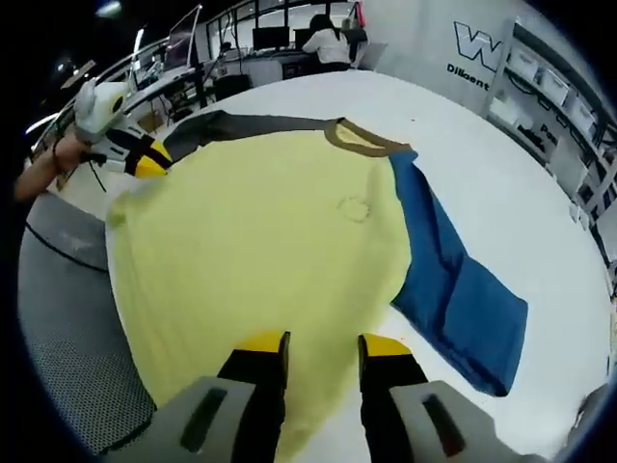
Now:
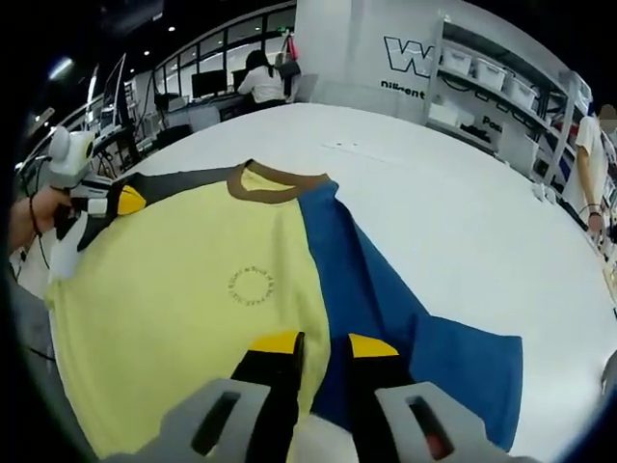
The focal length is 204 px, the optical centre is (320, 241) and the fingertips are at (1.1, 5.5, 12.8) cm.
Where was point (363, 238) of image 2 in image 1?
[434, 197]
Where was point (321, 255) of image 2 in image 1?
[405, 201]
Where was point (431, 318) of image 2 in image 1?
[470, 260]
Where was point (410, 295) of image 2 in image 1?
[459, 243]
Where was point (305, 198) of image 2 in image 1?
[394, 157]
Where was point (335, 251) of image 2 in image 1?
[414, 201]
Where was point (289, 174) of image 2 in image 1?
[378, 136]
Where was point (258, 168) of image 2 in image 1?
[351, 126]
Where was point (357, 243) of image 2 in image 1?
[430, 199]
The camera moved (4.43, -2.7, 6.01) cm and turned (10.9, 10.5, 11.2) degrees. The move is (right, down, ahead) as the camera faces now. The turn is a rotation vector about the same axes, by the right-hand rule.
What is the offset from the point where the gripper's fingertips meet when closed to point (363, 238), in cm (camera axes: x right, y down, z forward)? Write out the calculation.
Same point in image 1: (434, 197)
Lens distortion: too large to triangulate
Estimated depth ~ 16.5 cm
Right of the camera = (x - centre x) * depth / focal length = (363 - 320) * 16.5 / 204 = 3.5 cm
Down from the camera = (y - centre y) * depth / focal length = (238 - 241) * 16.5 / 204 = -0.2 cm
Offset = (right, down, depth) - fingertips = (3.5, -0.2, 16.5) - (1.1, 5.5, 12.8) = (2.4, -5.7, 3.7) cm
Between the fingers? no
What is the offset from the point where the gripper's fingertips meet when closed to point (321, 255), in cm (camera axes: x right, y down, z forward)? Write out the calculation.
Same point in image 1: (405, 201)
Lens distortion: too large to triangulate
Estimated depth ~ 15.8 cm
Right of the camera = (x - centre x) * depth / focal length = (321 - 320) * 15.8 / 204 = 0.1 cm
Down from the camera = (y - centre y) * depth / focal length = (255 - 241) * 15.8 / 204 = 1.1 cm
Offset = (right, down, depth) - fingertips = (0.1, 1.1, 15.8) - (1.1, 5.5, 12.8) = (-1.0, -4.4, 3.0) cm
Between the fingers? no
